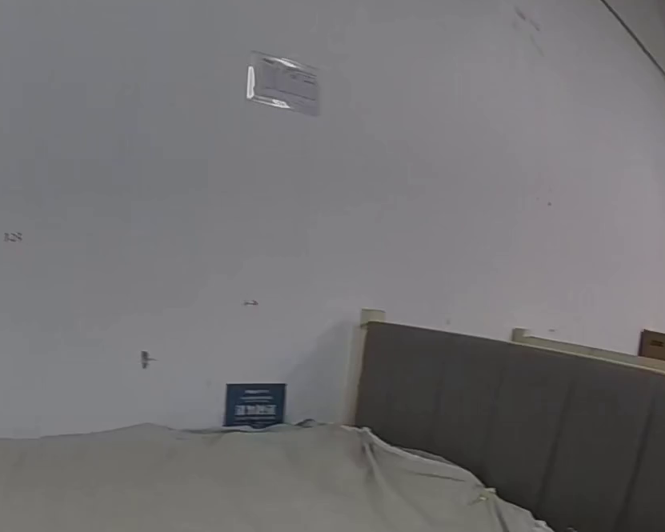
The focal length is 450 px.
Q: What's the straight distance from point [192, 286] over to point [102, 231]?
[1] 0.423 meters [2] 0.163 meters [3] 0.263 meters
A: [3] 0.263 meters
Q: Could you work out the distance between point [495, 184] and point [176, 253]?
[1] 0.351 meters [2] 1.246 meters [3] 0.187 meters [4] 0.662 meters
A: [2] 1.246 meters
Q: dist point [577, 431] to point [139, 191]?
[1] 0.374 meters [2] 1.742 meters [3] 1.043 meters [4] 0.624 meters
A: [3] 1.043 meters
Q: Which is farther out, point [176, 253] or point [83, 373]?
[1] point [83, 373] [2] point [176, 253]
A: [2] point [176, 253]
Q: From the camera's point of view, how much farther is point [495, 184] than point [577, 431]?
[1] 2.819 meters [2] 1.066 meters [3] 1.734 meters [4] 4.584 meters
A: [2] 1.066 meters
